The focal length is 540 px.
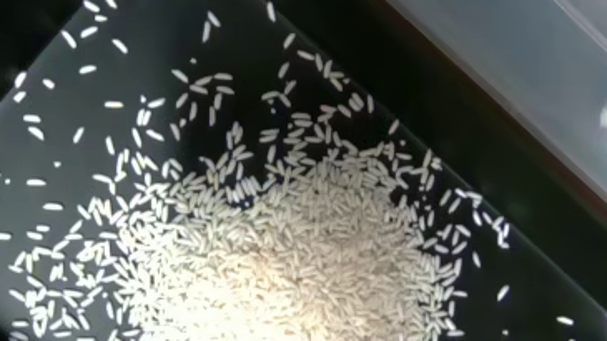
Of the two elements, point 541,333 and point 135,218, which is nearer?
point 135,218

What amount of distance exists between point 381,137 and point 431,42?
38 millimetres

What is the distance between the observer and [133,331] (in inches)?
7.61

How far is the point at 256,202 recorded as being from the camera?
0.657 ft

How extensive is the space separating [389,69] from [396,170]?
41 millimetres

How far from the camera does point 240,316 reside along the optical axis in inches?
7.86

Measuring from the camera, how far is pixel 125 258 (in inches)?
7.57

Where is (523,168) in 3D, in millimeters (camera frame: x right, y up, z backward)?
(74, 0, -193)

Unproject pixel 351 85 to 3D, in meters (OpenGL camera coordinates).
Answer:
(0.017, 0.031, -0.206)

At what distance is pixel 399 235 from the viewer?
21.0 cm

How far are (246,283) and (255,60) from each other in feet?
0.270

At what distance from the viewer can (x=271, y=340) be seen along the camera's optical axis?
20.2 cm

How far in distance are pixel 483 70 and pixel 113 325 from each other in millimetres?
163

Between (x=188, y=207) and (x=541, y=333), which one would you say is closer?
(x=188, y=207)

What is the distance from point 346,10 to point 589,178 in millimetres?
110

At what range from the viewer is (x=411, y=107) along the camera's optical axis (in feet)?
0.659

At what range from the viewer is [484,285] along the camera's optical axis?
0.713 ft

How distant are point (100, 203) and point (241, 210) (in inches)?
2.04

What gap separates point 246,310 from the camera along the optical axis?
200 mm

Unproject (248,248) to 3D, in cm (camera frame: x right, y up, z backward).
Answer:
(-2.1, -2.9, -20.0)
